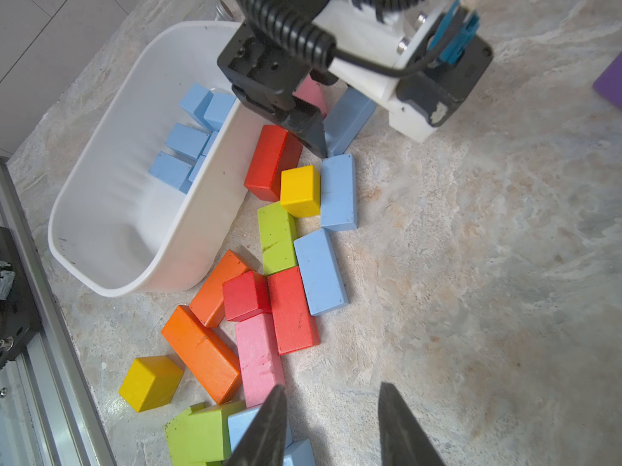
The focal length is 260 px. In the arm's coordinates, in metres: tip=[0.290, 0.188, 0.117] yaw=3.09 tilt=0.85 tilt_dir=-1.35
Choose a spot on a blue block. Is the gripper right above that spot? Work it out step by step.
Blue block: pixel (316, 261)
Where the gripper would land: (376, 372)
Offset right in the picture ≈ -0.043 m
Offset up in the picture ≈ 0.077 m
Picture right, in the arm's axes = (cos(yaw), sin(yaw)) = (cos(3.09), sin(3.09)) = (-0.999, 0.052)
Picture up, in the arm's axes = (-sin(yaw), cos(yaw)) = (-0.052, -0.999)
Move = offset right * picture right + offset up * picture up = -0.043 * (-0.999, 0.052) + 0.077 * (-0.052, -0.999) = (0.039, -0.079) m
Goal = tip + move = (0.290, 0.188) + (0.039, -0.079) = (0.329, 0.109) m
Distance to move = sqrt(0.039^2 + (-0.079)^2) = 0.088 m
Lined up (within 0.02 m)? 0.088 >= 0.02, so no
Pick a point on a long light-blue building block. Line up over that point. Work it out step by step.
Long light-blue building block: pixel (337, 167)
Where the gripper would land: (376, 372)
Offset right in the picture ≈ -0.025 m
Offset up in the picture ≈ 0.155 m
Picture right, in the arm's axes = (cos(yaw), sin(yaw)) = (cos(3.09), sin(3.09)) = (-0.999, 0.052)
Picture up, in the arm's axes = (-sin(yaw), cos(yaw)) = (-0.052, -0.999)
Move = offset right * picture right + offset up * picture up = -0.025 * (-0.999, 0.052) + 0.155 * (-0.052, -0.999) = (0.017, -0.156) m
Goal = tip + move = (0.290, 0.188) + (0.017, -0.156) = (0.307, 0.032) m
Distance to move = sqrt(0.017^2 + (-0.156)^2) = 0.157 m
Lined up before the move (within 0.02 m)? 0.157 >= 0.02, so no
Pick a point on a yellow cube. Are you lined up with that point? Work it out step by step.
Yellow cube: pixel (147, 389)
Where the gripper would land: (376, 372)
Offset right in the picture ≈ -0.182 m
Offset up in the picture ≈ -0.015 m
Picture right, in the arm's axes = (cos(yaw), sin(yaw)) = (cos(3.09), sin(3.09)) = (-0.999, 0.052)
Picture up, in the arm's axes = (-sin(yaw), cos(yaw)) = (-0.052, -0.999)
Move = offset right * picture right + offset up * picture up = -0.182 * (-0.999, 0.052) + (-0.015) * (-0.052, -0.999) = (0.183, 0.006) m
Goal = tip + move = (0.290, 0.188) + (0.183, 0.006) = (0.473, 0.194) m
Distance to move = sqrt(0.183^2 + 0.006^2) = 0.183 m
Lined up (within 0.02 m)? 0.183 >= 0.02, so no
